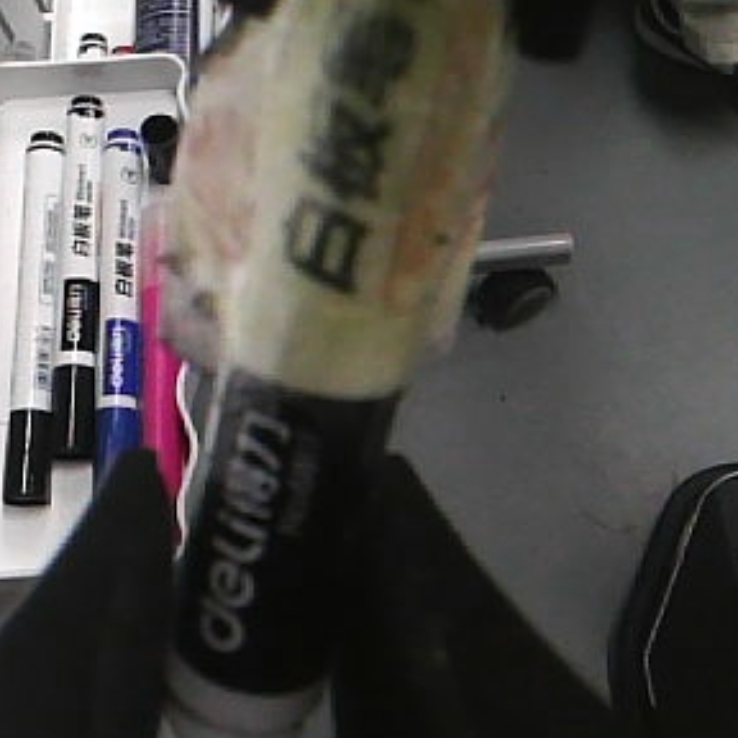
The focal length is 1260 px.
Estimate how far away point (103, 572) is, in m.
0.09
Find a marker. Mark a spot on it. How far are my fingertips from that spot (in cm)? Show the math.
Where the fingertips would meet: pixel (258, 546), depth ~ 11.6 cm
Marker: pixel (24, 488), depth ~ 42.9 cm
Ahead = object depth - fingertip depth = 42.9 - 11.6 = 31.3 cm
Right of the fingertips ~ -8.0 cm
Down from the fingertips ~ 6.9 cm
Distance = sqrt(ahead**2 + right**2 + down**2) = sqrt(31.3**2 + (-8.0)**2 + 6.9**2) = 33.0 cm
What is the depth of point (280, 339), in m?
0.09
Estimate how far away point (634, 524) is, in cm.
105.8
